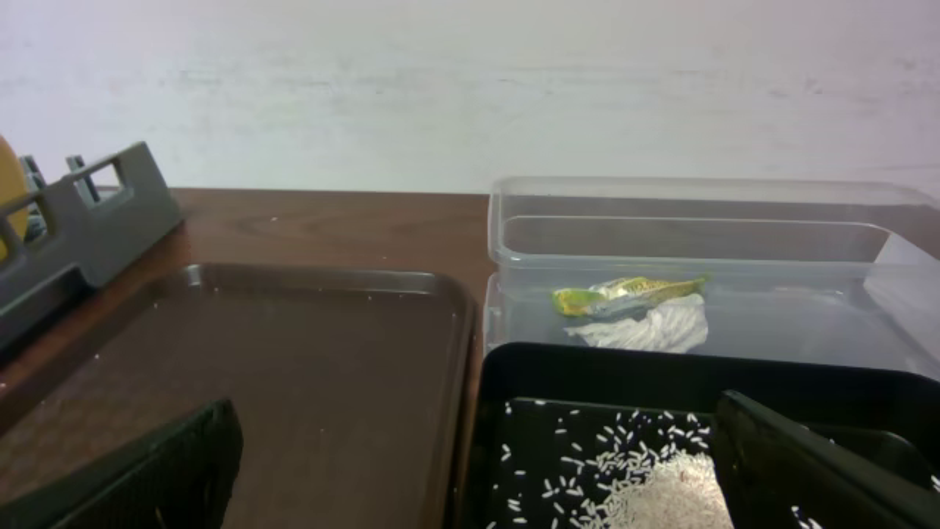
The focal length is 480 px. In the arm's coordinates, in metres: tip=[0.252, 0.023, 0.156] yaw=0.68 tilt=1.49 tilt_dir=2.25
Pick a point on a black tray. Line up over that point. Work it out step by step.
Black tray: pixel (870, 409)
Going straight down, the gripper lands: below the picture
Offset right in the picture ≈ 0.240 m
Offset up in the picture ≈ 0.142 m
Picture right, in the arm's axes = (cos(yaw), sin(yaw)) = (cos(0.68), sin(0.68)) = (0.778, 0.629)
Picture up, in the arm's axes = (-sin(yaw), cos(yaw)) = (-0.629, 0.778)
Move = offset right × picture right + offset up × picture up = 0.240 × (0.778, 0.629) + 0.142 × (-0.629, 0.778) = (0.097, 0.261) m
New position = tip + move = (0.252, 0.023) + (0.097, 0.261) = (0.349, 0.284) m
Distance to move = √(0.097² + 0.261²) = 0.278 m
Already lined up (within 0.02 m)? 0.278 ≥ 0.02, so no
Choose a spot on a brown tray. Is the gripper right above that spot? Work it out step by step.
Brown tray: pixel (331, 347)
Going straight down, the gripper lands: below the picture
Offset right in the picture ≈ -0.110 m
Offset up in the picture ≈ 0.222 m
Picture right, in the arm's axes = (cos(yaw), sin(yaw)) = (cos(0.68), sin(0.68)) = (0.778, 0.629)
Picture up, in the arm's axes = (-sin(yaw), cos(yaw)) = (-0.629, 0.778)
Move = offset right × picture right + offset up × picture up = -0.110 × (0.778, 0.629) + 0.222 × (-0.629, 0.778) = (-0.225, 0.104) m
New position = tip + move = (0.252, 0.023) + (-0.225, 0.104) = (0.027, 0.127) m
Distance to move = √((-0.225)² + 0.104²) = 0.248 m
Lined up (within 0.02 m)? 0.248 ≥ 0.02, so no
